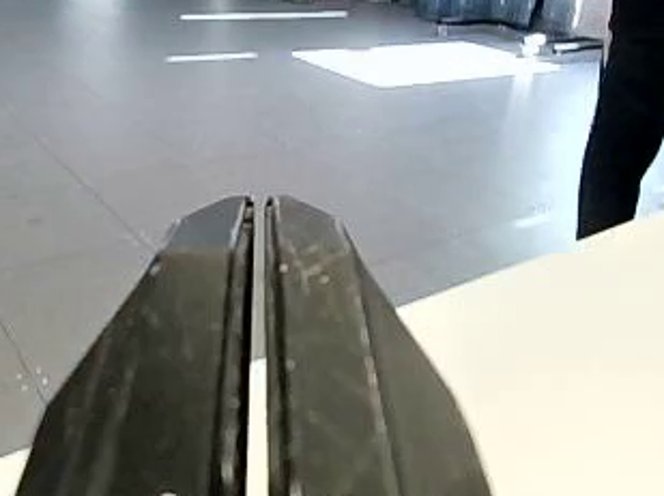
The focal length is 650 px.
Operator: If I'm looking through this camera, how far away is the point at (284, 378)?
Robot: Estimated at 0.062 m.
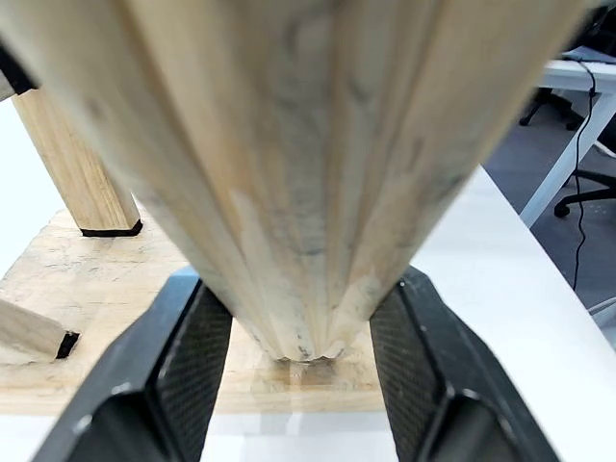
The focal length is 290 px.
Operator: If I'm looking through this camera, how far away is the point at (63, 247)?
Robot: Estimated at 0.204 m.
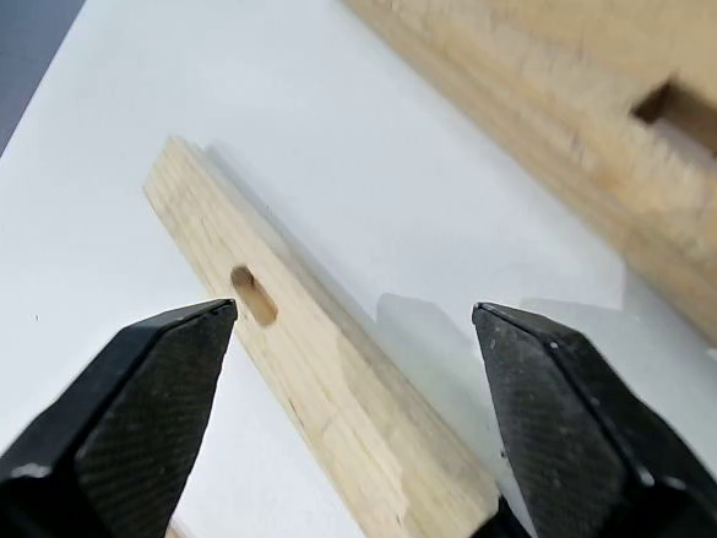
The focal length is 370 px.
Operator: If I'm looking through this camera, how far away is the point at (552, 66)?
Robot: Estimated at 0.105 m.
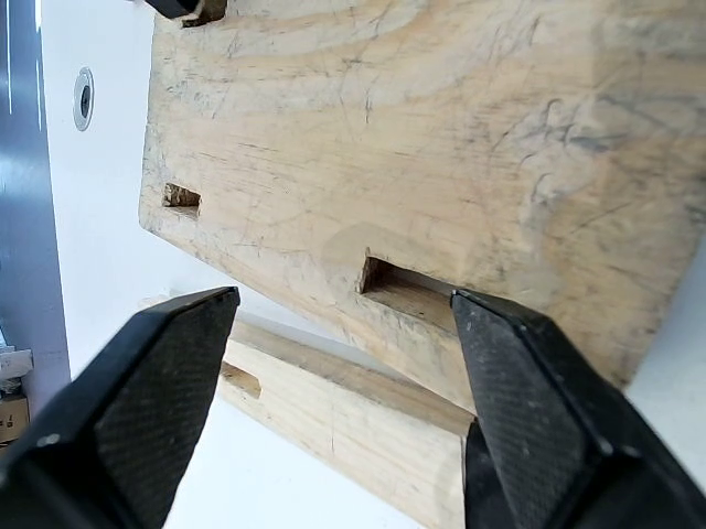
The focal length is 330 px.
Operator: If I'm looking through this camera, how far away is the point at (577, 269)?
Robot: Estimated at 0.077 m.
